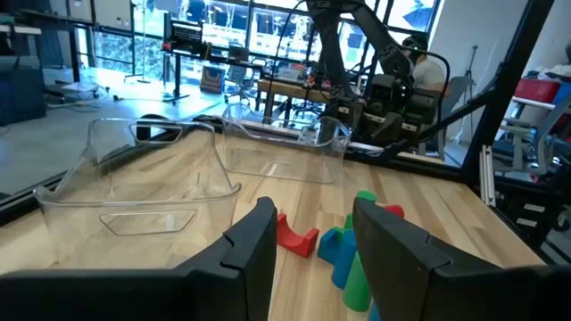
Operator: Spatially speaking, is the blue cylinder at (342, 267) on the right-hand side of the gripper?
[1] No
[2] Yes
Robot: [2]
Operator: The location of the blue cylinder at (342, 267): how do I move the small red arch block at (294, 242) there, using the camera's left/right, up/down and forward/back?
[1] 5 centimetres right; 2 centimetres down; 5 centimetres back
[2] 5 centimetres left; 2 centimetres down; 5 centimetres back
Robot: [1]
